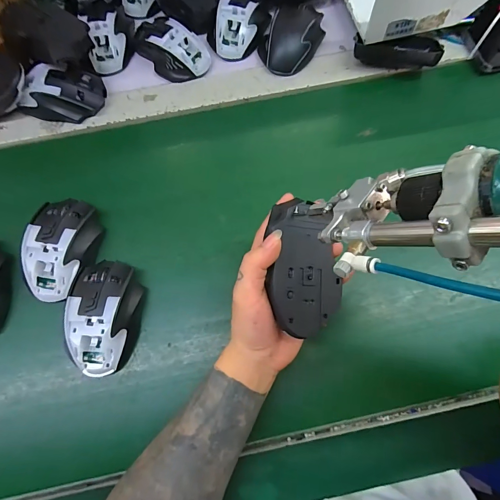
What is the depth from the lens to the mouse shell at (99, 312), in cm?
34.5
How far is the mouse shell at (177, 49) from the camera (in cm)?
44.9
